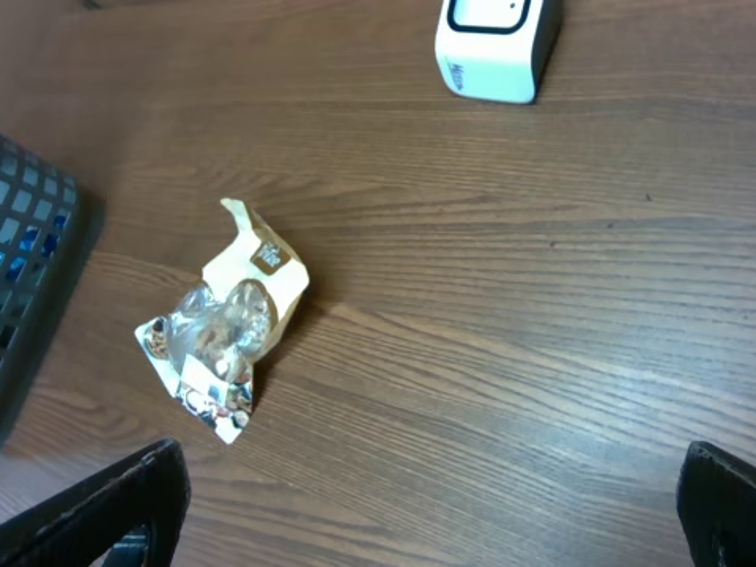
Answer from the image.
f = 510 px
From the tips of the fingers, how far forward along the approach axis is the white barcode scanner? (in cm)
About 38.7cm.
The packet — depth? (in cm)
About 46.6cm.
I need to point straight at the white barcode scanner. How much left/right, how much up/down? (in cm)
Right 5.0cm / up 8.0cm.
